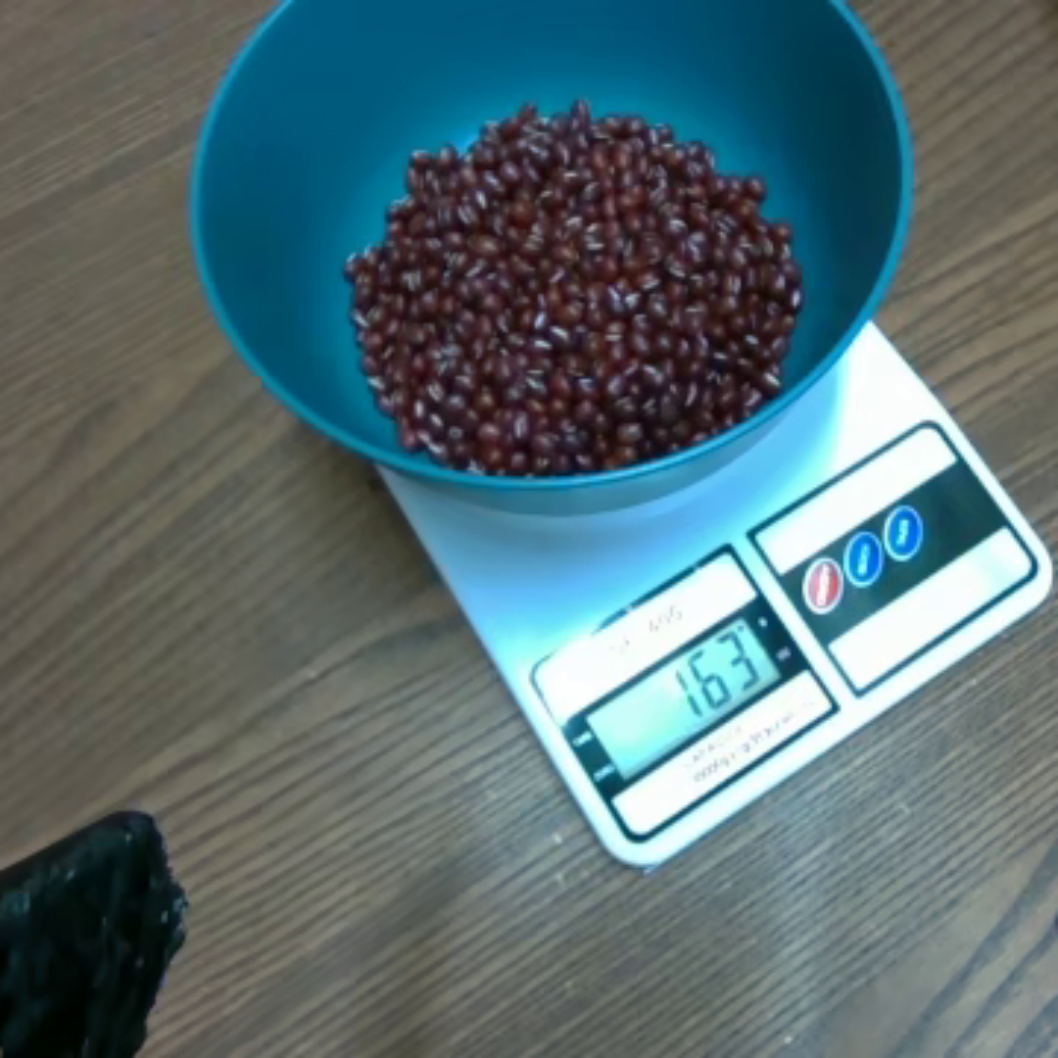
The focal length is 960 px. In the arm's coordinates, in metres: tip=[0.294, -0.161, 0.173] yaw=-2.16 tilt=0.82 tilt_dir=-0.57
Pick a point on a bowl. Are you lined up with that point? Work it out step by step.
Bowl: at (365, 83)
Going straight down, the gripper lands at: (649, 886)
Gap right in the picture ≈ -0.079 m
Gap up in the picture ≈ 0.207 m
Picture right, in the arm's axes = (cos(yaw), sin(yaw)) = (cos(-2.16), sin(-2.16)) = (-0.556, -0.831)
Picture up, in the arm's axes = (-sin(yaw), cos(yaw)) = (0.831, -0.556)
Move = gap right × picture right + gap up × picture up = -0.079 × (-0.556, -0.831) + 0.207 × (0.831, -0.556) = (0.216, -0.049) m
Target = tip + move = (0.294, -0.161) + (0.216, -0.049) = (0.510, -0.210) m
Length of the move = √(0.216² + (-0.049)²) = 0.221 m
Lined up (within 0.02 m)? 0.221 ≥ 0.02, so no
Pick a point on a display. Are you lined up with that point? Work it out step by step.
Display: at (727, 671)
Going straight down, the gripper lands at: (649, 886)
Gap right in the picture ≈ 0.021 m
Gap up in the picture ≈ 0.056 m
Picture right, in the arm's axes = (cos(yaw), sin(yaw)) = (cos(-2.16), sin(-2.16)) = (-0.556, -0.831)
Picture up, in the arm's axes = (-sin(yaw), cos(yaw)) = (0.831, -0.556)
Move = gap right × picture right + gap up × picture up = 0.021 × (-0.556, -0.831) + 0.056 × (0.831, -0.556) = (0.035, -0.049) m
Target = tip + move = (0.294, -0.161) + (0.035, -0.049) = (0.329, -0.210) m
Length of the move = √(0.035² + (-0.049)²) = 0.060 m
Lined up (within 0.02 m)? 0.060 ≥ 0.02, so no
